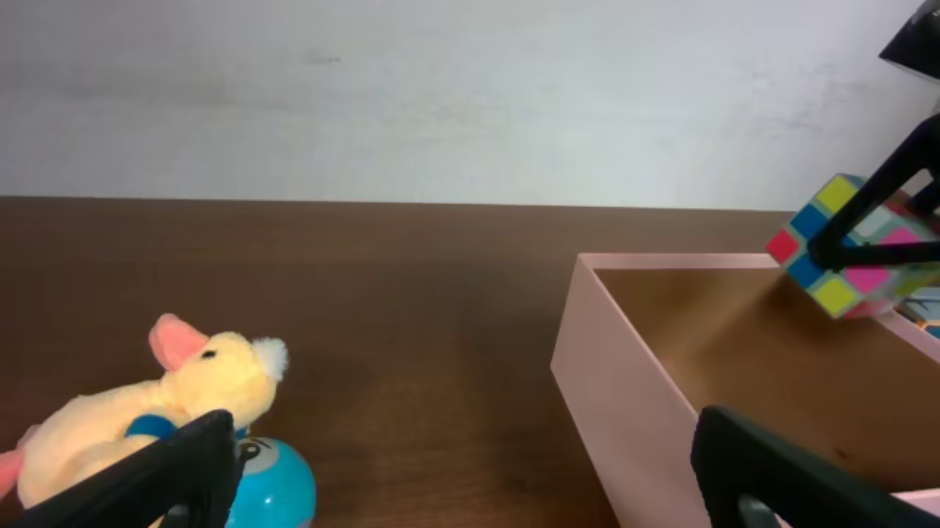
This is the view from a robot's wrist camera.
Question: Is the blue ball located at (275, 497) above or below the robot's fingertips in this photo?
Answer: The blue ball located at (275, 497) appears below the robot's fingertips in the photo.

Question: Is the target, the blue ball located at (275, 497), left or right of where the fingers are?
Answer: Left, I think.

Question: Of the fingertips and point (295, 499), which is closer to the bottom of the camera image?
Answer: Point (295, 499) is nearer the bottom of the camera image than the fingertips.

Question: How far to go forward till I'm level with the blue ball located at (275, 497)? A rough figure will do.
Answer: 3 inches more.

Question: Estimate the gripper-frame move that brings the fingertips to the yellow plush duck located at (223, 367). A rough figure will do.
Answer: It's 5 inches to the left, 3 inches down and 5 inches forward.

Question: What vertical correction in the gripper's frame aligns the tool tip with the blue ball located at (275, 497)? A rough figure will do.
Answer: In the end effector's frame, the vertical correction needed to align with the blue ball located at (275, 497) is 4 inches down.

